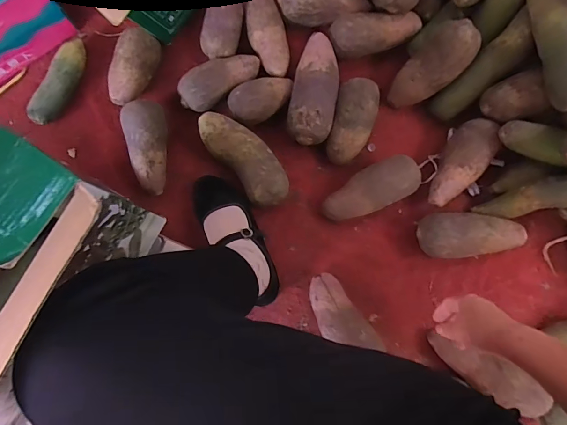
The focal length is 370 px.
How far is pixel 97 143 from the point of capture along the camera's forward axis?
672mm

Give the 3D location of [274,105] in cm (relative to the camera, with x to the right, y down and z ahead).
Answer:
(-1.8, -18.9, 64.9)

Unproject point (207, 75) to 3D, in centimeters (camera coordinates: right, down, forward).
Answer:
(-13.4, -23.9, 63.2)

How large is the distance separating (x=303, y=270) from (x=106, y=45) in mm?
565

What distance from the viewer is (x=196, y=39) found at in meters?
0.683

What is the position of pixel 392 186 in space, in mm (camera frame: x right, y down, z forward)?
(174, -43, 623)

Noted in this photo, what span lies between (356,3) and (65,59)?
541 mm

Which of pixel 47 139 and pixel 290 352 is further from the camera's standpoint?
pixel 47 139

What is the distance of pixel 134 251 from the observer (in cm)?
48.3

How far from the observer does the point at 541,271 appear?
2.225ft

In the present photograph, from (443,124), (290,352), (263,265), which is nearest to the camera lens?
(290,352)

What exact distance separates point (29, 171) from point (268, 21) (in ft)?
1.636

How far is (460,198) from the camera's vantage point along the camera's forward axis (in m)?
0.683

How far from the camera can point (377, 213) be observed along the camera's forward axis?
0.674 m

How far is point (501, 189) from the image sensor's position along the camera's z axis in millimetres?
666

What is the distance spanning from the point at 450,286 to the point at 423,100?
0.321 metres

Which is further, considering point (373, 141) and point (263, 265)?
point (373, 141)

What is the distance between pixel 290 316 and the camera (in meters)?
0.648

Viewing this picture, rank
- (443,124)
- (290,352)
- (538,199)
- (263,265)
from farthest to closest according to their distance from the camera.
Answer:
(443,124), (538,199), (263,265), (290,352)

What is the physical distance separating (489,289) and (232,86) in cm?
55.9

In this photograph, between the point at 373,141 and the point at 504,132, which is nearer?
the point at 504,132

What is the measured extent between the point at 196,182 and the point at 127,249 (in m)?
0.232

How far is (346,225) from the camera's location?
0.669 m
